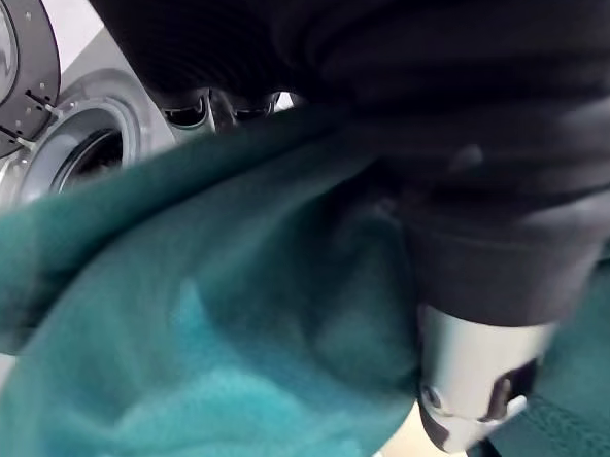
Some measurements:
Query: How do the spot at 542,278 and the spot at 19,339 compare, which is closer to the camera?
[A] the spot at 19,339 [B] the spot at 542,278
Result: B
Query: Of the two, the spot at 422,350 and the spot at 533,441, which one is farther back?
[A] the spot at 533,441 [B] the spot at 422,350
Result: A
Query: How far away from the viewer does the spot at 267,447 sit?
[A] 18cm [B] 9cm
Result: B
